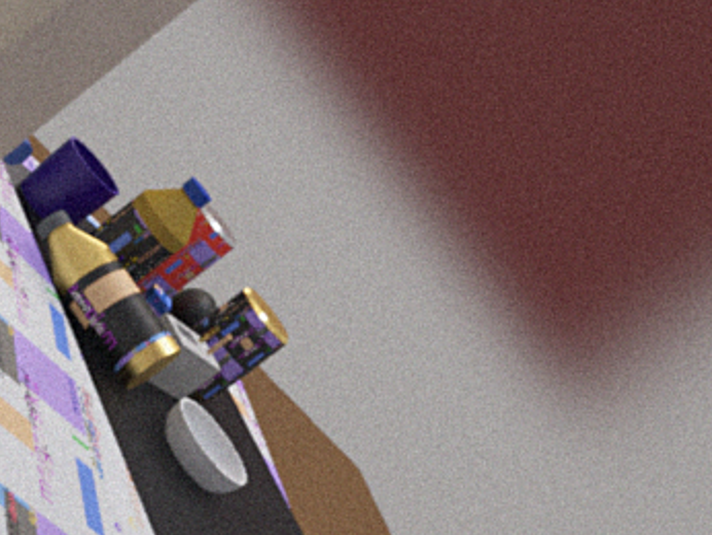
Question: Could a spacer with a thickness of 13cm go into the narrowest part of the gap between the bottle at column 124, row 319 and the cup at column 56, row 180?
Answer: no

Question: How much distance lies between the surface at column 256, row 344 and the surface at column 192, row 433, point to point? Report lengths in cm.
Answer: 20

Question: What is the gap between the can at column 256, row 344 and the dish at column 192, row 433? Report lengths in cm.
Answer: 11

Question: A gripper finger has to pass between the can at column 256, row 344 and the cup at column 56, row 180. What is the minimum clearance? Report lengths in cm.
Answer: 16

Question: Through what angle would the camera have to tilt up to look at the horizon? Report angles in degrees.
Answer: 4

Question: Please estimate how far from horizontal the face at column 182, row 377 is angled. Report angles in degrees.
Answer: 90

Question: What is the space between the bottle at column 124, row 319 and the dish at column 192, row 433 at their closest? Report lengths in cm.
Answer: 3

